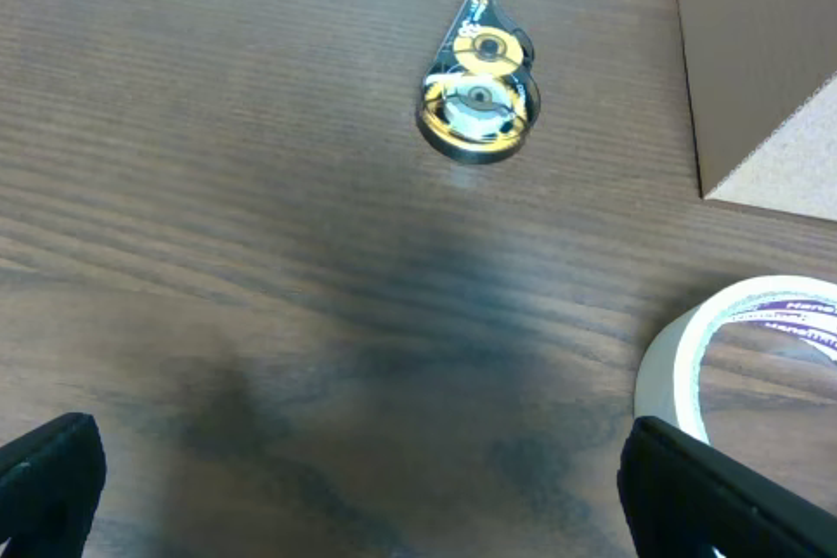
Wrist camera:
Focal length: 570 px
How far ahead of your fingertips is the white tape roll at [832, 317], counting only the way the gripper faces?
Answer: 7.7 cm
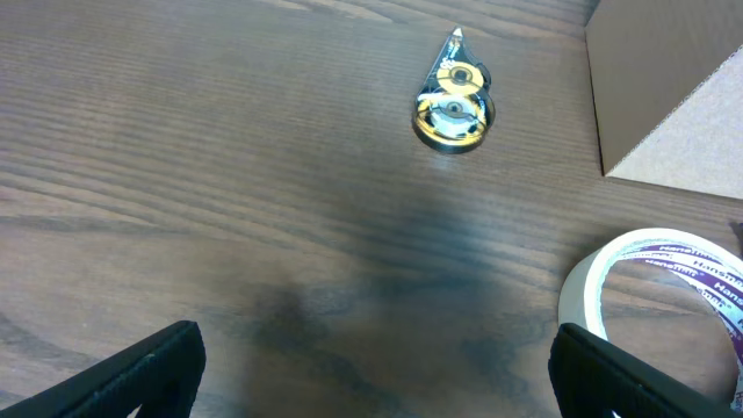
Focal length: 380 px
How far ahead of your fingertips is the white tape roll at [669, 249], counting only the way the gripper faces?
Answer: 7.9 cm
